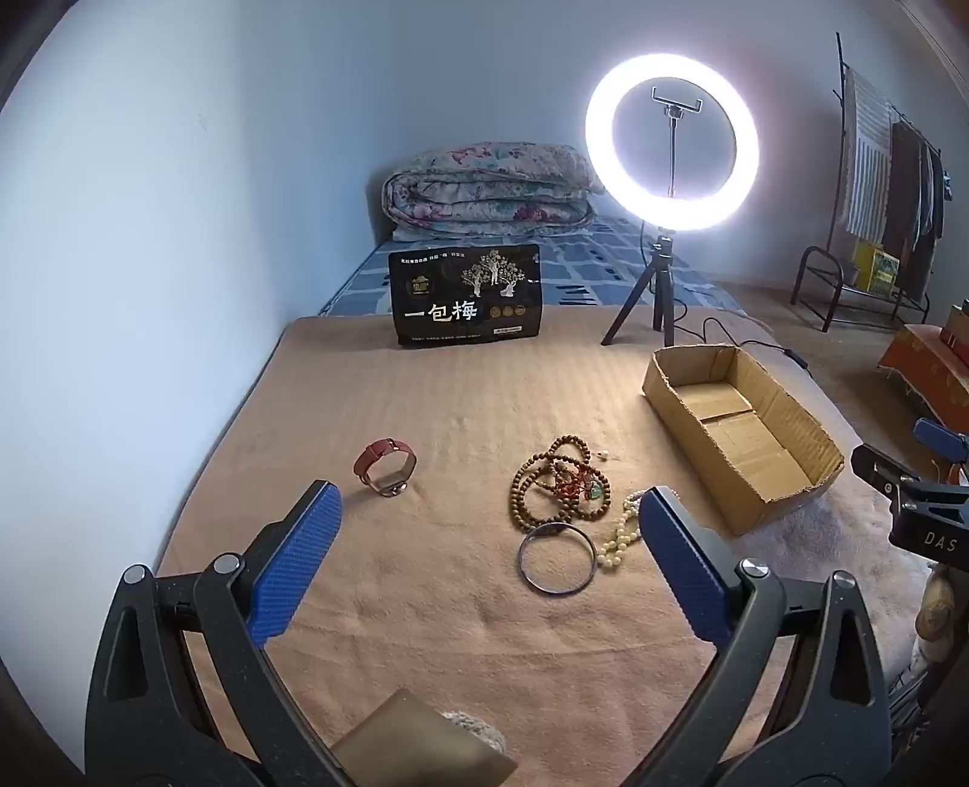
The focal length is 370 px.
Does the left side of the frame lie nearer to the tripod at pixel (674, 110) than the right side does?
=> no
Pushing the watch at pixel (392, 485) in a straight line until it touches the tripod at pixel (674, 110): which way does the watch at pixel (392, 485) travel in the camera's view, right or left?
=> right
